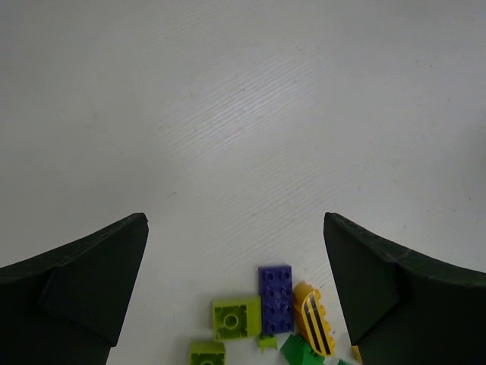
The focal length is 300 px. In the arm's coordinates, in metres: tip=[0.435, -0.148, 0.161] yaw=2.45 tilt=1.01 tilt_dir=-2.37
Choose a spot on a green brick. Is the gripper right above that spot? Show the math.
Green brick: at (237, 317)
Spot straight below the gripper: (215, 220)
Offset right in the image ≈ 0.019 m
Offset up in the image ≈ -0.088 m
Image right, in the arm's axes = (cos(yaw), sin(yaw)) = (cos(2.45), sin(2.45)) = (-0.770, 0.638)
Image up, in the arm's axes = (-sin(yaw), cos(yaw)) = (-0.638, -0.770)
Move = offset right · image right + offset up · image up = 0.019 · (-0.770, 0.638) + (-0.088) · (-0.638, -0.770) = (0.042, 0.080) m
Goal = tip + move = (0.435, -0.148) + (0.042, 0.080) = (0.477, -0.068) m
Length of the move = √(0.042² + 0.080²) = 0.090 m
Lined up (within 0.02 m)? 0.090 ≥ 0.02, so no
